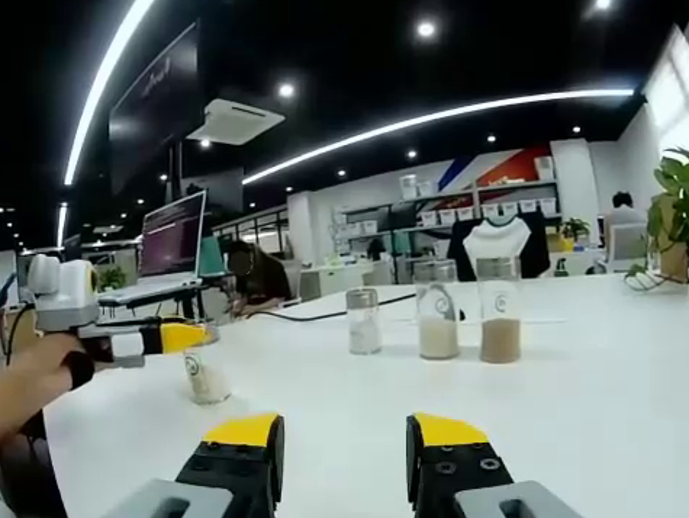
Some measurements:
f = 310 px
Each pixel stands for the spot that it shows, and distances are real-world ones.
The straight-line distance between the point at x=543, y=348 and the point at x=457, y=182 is 538 cm.
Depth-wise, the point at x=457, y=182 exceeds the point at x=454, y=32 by 291 cm.
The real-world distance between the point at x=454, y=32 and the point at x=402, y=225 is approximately 250 cm.
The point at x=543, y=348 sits 32 cm from the camera.
